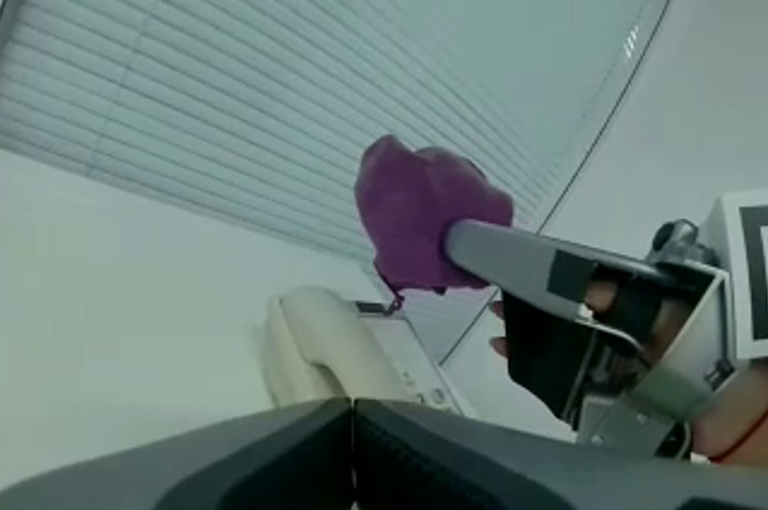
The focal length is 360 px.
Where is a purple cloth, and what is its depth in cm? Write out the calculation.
Location: (410, 196)
Edge pixels: (411, 287), (447, 149)
Apparent size = sqrt((447 - 411)^2 + (287 - 149)^2) = 143 px
Physical size: about 8.0 cm
Distance = focal length * physical size / apparent size = 360 * 8.0 / 143 = 20.1 cm
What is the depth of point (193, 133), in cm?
45.4
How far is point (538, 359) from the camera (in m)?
0.191
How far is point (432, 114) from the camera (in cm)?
60.0
